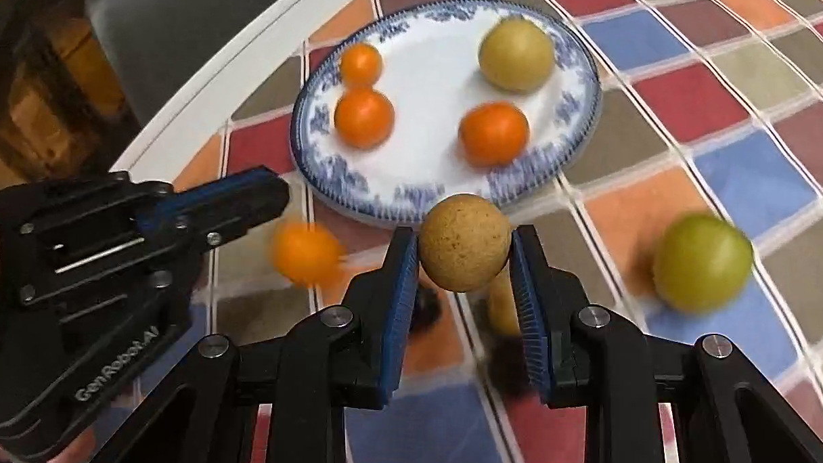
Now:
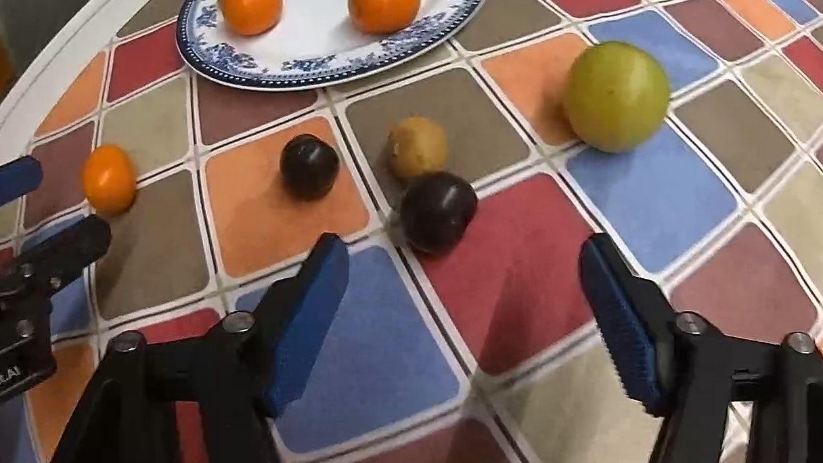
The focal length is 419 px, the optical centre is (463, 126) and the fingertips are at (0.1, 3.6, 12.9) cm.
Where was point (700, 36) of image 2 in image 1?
[804, 159]
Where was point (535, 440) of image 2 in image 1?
out of view
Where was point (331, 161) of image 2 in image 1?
[435, 306]
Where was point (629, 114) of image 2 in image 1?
[711, 283]
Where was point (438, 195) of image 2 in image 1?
[528, 353]
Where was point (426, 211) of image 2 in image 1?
[516, 363]
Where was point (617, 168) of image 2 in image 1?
[693, 328]
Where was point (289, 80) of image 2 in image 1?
[400, 215]
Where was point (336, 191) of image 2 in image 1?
[437, 327]
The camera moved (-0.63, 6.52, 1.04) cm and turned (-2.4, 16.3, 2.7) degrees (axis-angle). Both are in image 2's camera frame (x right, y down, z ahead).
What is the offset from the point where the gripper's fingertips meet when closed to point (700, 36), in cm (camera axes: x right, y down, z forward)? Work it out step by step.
Same point in image 1: (804, 159)
Lens distortion: too large to triangulate
Estimated depth ≈ 25.4 cm
Right of the camera ≈ 16.6 cm
Down from the camera ≈ -6.3 cm
Offset = (right, down, depth) − fingertips = (16.6, -6.3, 25.4) − (0.1, 3.6, 12.9) = (16.5, -9.9, 12.5) cm
Between the fingers? no
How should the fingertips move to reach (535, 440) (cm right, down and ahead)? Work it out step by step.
Same point in image 1: out of view, so can't triangulate
Estimated depth ≈ 11.2 cm
Right of the camera ≈ 2.4 cm
Down from the camera ≈ 10.7 cm
Offset = (right, down, depth) − fingertips = (2.4, 10.7, 11.2) − (0.1, 3.6, 12.9) = (2.3, 7.1, -1.7) cm
Between the fingers? no
